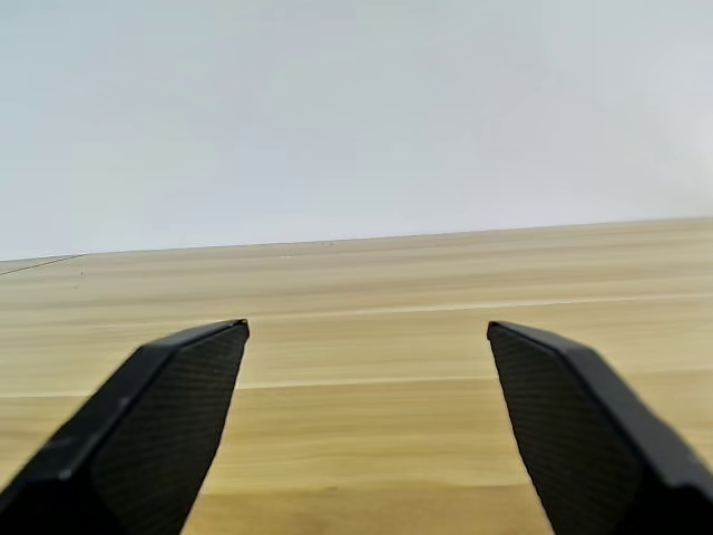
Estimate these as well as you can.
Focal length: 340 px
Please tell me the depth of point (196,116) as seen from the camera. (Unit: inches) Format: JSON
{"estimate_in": 19.7}
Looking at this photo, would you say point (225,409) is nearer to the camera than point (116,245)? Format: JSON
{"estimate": true}
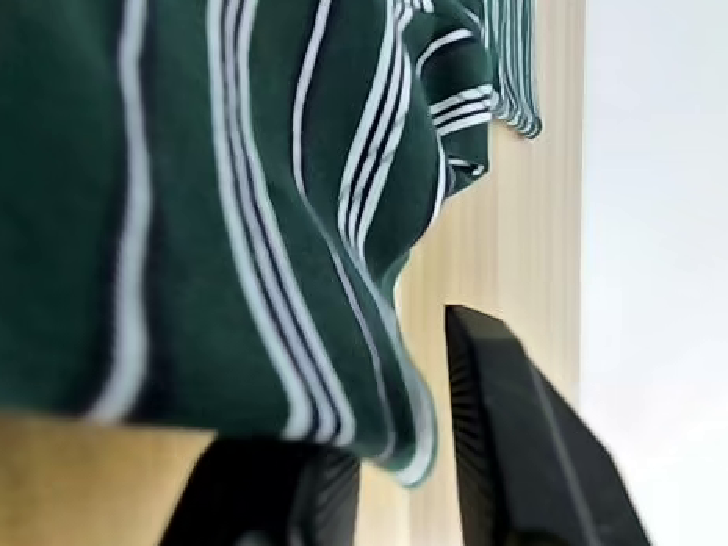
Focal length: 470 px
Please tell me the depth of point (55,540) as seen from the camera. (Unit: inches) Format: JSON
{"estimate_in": 3.2}
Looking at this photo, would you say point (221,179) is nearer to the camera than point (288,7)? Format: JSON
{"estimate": true}
